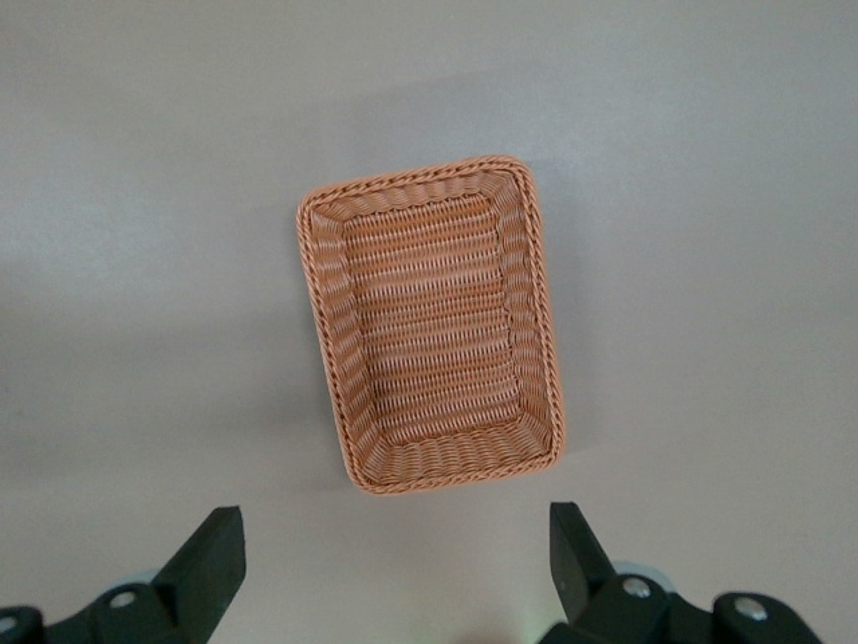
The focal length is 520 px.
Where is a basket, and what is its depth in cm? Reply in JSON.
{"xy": [424, 264], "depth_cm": 58.9}
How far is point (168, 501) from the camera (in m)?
0.651
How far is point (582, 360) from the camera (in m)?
0.610
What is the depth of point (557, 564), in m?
0.141
